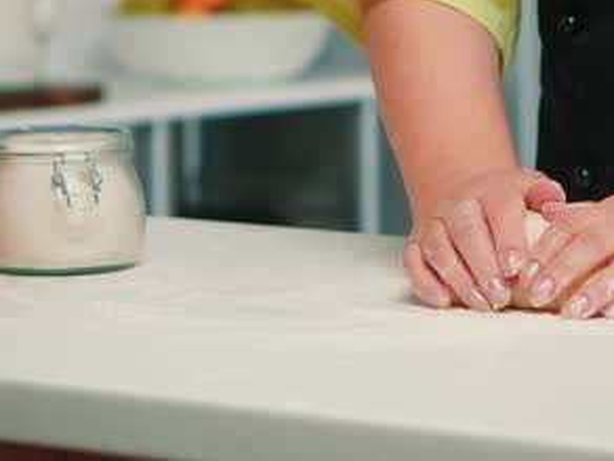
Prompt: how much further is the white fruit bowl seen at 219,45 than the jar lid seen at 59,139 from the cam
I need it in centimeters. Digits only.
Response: 230

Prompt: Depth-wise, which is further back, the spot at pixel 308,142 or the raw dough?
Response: spot at pixel 308,142

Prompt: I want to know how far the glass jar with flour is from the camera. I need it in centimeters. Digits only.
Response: 199

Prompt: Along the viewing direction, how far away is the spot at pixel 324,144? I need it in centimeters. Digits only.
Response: 472

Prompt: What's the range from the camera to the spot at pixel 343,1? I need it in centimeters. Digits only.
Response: 223

